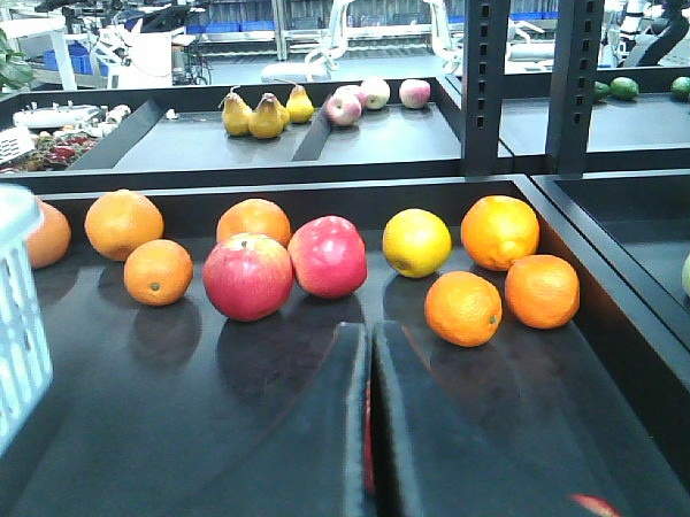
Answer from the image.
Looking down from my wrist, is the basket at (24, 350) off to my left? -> Yes
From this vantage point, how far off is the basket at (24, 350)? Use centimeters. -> 38.5 centimeters
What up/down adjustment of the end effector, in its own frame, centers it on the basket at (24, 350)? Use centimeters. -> Down: 14.5 centimeters
